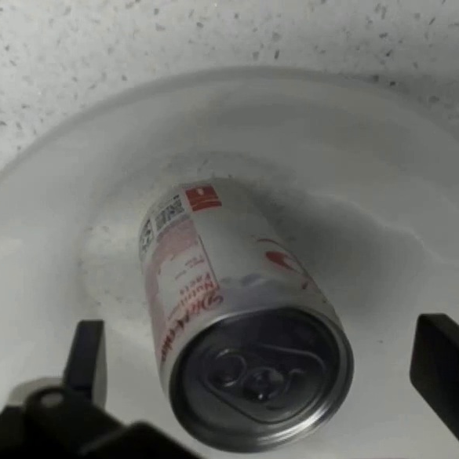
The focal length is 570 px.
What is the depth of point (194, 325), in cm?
16.0
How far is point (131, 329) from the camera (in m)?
0.28
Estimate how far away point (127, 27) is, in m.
0.22
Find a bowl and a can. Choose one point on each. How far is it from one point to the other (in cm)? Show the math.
Bowl: at (6, 266), depth ≈ 19.6 cm
Can: at (226, 266), depth ≈ 17.4 cm
Gap across the image ≈ 7.2 cm
Depth gap = 19.6 − 17.4 = 2.2 cm
Total distance = √(gap across the image² + depth gap²) = √(7.2² + 2.2²) = 7.5 cm
